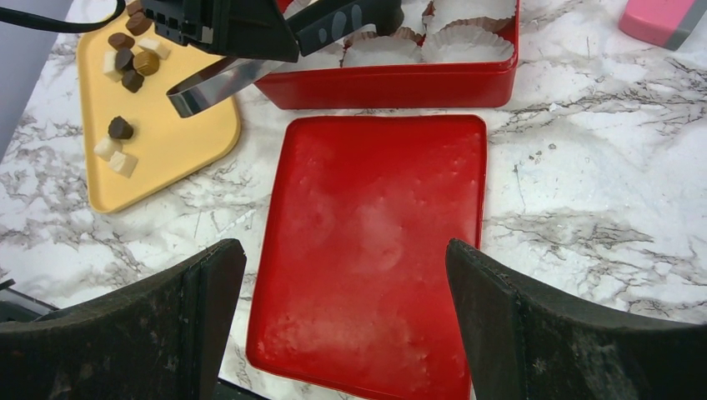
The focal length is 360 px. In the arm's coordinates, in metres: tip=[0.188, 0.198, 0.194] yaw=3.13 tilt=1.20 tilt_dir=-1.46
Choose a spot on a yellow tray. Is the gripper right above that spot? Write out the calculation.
Yellow tray: pixel (175, 145)
Where the gripper would land: (415, 284)
Offset right in the image: about -0.279 m
Offset up in the image: about 0.172 m
Image right, in the arm's axes = (cos(yaw), sin(yaw)) = (cos(3.13), sin(3.13)) = (-1.000, 0.012)
Image up, in the arm's axes = (-sin(yaw), cos(yaw)) = (-0.012, -1.000)
Move = offset right * image right + offset up * image up = -0.279 * (-1.000, 0.012) + 0.172 * (-0.012, -1.000) = (0.277, -0.175) m
Target = tip + move = (0.188, 0.198) + (0.277, -0.175) = (0.465, 0.023) m
Distance to move = sqrt(0.277^2 + (-0.175)^2) = 0.328 m
Lined up (within 0.02 m)? 0.328 >= 0.02, so no
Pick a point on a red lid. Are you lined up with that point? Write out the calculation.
Red lid: pixel (381, 178)
Where the gripper would land: (415, 284)
Offset right in the image: about -0.026 m
Offset up in the image: about 0.099 m
Image right, in the arm's axes = (cos(yaw), sin(yaw)) = (cos(3.13), sin(3.13)) = (-1.000, 0.012)
Image up, in the arm's axes = (-sin(yaw), cos(yaw)) = (-0.012, -1.000)
Move = offset right * image right + offset up * image up = -0.026 * (-1.000, 0.012) + 0.099 * (-0.012, -1.000) = (0.025, -0.099) m
Target = tip + move = (0.188, 0.198) + (0.025, -0.099) = (0.213, 0.099) m
Distance to move = sqrt(0.025^2 + (-0.099)^2) = 0.102 m
Lined up (within 0.02 m)? 0.102 >= 0.02, so no
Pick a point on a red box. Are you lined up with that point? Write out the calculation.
Red box: pixel (423, 85)
Where the gripper would land: (415, 284)
Offset right in the image: about 0.023 m
Offset up in the image: about 0.163 m
Image right, in the arm's axes = (cos(yaw), sin(yaw)) = (cos(3.13), sin(3.13)) = (-1.000, 0.012)
Image up, in the arm's axes = (-sin(yaw), cos(yaw)) = (-0.012, -1.000)
Move = offset right * image right + offset up * image up = 0.023 * (-1.000, 0.012) + 0.163 * (-0.012, -1.000) = (-0.025, -0.163) m
Target = tip + move = (0.188, 0.198) + (-0.025, -0.163) = (0.163, 0.035) m
Distance to move = sqrt((-0.025)^2 + (-0.163)^2) = 0.165 m
Lined up (within 0.02 m)? 0.165 >= 0.02, so no
